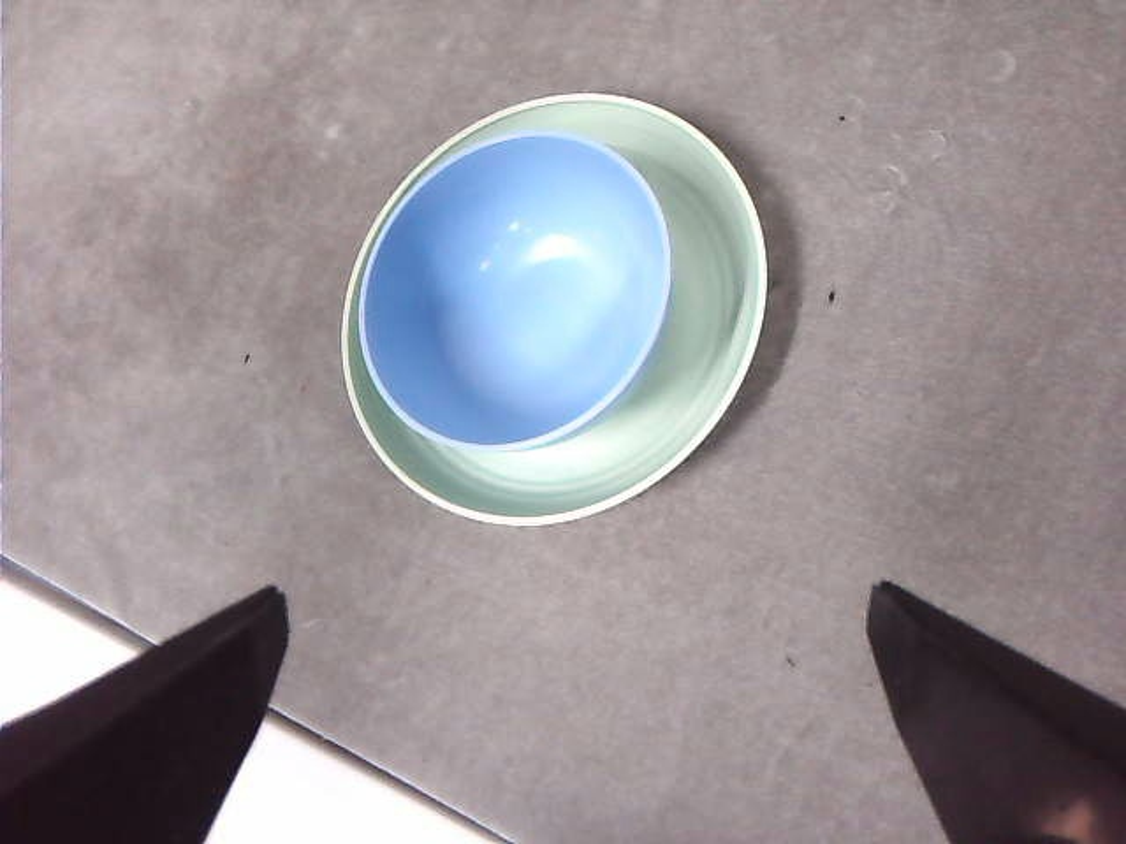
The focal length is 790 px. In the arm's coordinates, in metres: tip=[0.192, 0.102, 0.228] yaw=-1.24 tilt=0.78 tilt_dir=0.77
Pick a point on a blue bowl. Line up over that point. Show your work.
Blue bowl: at (514, 289)
Going straight down, the gripper lands at: (783, 655)
Error right in the image ≈ -0.112 m
Error up in the image ≈ 0.167 m
Image right, in the arm's axes = (cos(yaw), sin(yaw)) = (cos(-1.24), sin(-1.24)) = (0.325, -0.946)
Image up, in the arm's axes = (-sin(yaw), cos(yaw)) = (0.946, 0.325)
Move = error right × image right + error up × image up = -0.112 × (0.325, -0.946) + 0.167 × (0.946, 0.325) = (0.122, 0.160) m
Goal = tip + move = (0.192, 0.102) + (0.122, 0.160) = (0.314, 0.262) m
Length of the move = √(0.122² + 0.160²) = 0.201 m
Lined up already (within 0.02 m)? 0.201 ≥ 0.02, so no
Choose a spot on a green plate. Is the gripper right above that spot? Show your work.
Green plate: at (560, 482)
Going straight down, the gripper lands at: (783, 655)
Error right in the image ≈ -0.089 m
Error up in the image ≈ 0.072 m
Image right, in the arm's axes = (cos(yaw), sin(yaw)) = (cos(-1.24), sin(-1.24)) = (0.325, -0.946)
Image up, in the arm's axes = (-sin(yaw), cos(yaw)) = (0.946, 0.325)
Move = error right × image right + error up × image up = -0.089 × (0.325, -0.946) + 0.072 × (0.946, 0.325) = (0.039, 0.108) m
Goal = tip + move = (0.192, 0.102) + (0.039, 0.108) = (0.231, 0.210) m
Length of the move = √(0.039² + 0.108²) = 0.115 m
Lined up (within 0.02 m)? 0.115 ≥ 0.02, so no
